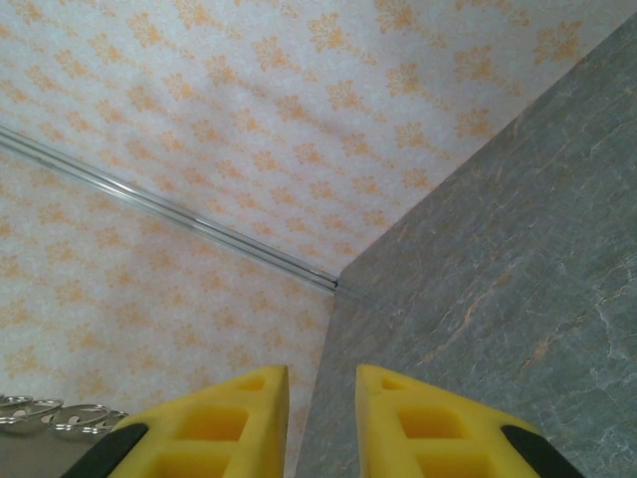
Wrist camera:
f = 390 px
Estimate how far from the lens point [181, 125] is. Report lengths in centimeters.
72 centimeters.
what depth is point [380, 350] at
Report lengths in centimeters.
61 centimeters.
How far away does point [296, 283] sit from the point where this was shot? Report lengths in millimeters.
1001 millimeters.
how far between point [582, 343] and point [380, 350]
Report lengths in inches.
13 inches.
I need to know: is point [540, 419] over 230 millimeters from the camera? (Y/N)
Y.
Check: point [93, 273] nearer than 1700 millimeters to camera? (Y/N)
Y.
